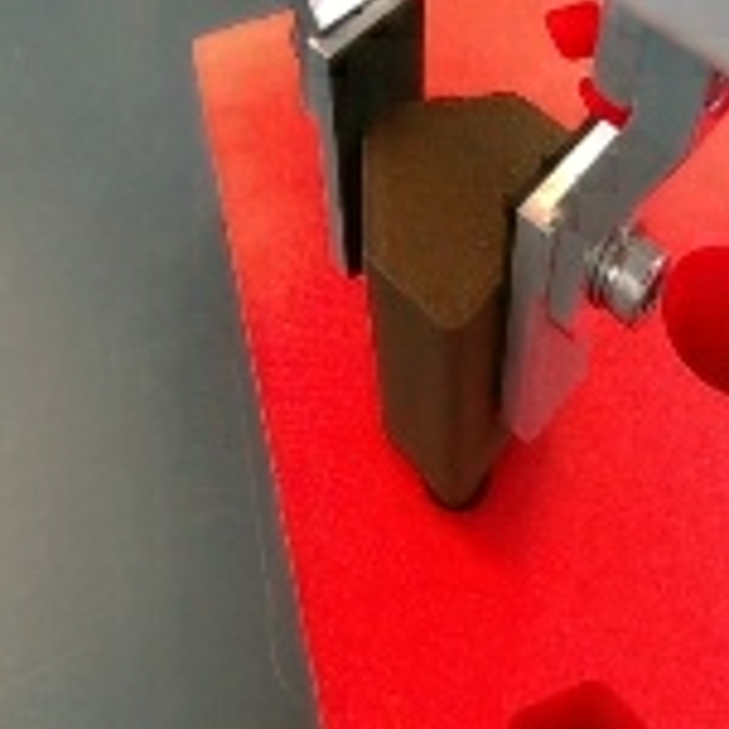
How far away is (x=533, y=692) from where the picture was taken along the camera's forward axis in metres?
0.135

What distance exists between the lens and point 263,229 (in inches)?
7.64

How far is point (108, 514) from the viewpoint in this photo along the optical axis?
8.50 inches

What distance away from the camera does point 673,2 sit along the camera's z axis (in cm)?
7.3

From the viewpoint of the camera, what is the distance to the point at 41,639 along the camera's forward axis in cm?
19.9

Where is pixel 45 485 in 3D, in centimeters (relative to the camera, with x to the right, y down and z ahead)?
(-9.2, 2.6, 22.1)

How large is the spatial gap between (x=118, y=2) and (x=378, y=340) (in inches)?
9.48

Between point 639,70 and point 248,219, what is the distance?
11.8 cm

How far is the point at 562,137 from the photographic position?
0.433 ft

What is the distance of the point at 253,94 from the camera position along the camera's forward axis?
0.219 m

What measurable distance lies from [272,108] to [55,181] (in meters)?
0.105

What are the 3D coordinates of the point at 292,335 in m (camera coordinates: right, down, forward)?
(-0.017, -0.005, 0.178)

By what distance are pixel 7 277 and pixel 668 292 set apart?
0.680 feet

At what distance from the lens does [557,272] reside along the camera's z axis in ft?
0.370

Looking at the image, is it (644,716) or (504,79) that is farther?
(504,79)

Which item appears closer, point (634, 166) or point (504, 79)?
point (634, 166)

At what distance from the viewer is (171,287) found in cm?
25.4

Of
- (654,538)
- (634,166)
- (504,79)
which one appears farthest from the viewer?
(504,79)

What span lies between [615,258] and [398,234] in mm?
35

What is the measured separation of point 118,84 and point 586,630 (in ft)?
0.795

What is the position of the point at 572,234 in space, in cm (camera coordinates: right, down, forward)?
(3.0, -1.4, 10.8)

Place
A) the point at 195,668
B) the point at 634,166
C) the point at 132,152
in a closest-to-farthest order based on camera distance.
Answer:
the point at 634,166 < the point at 195,668 < the point at 132,152

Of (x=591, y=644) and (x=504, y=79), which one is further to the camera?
(x=504, y=79)
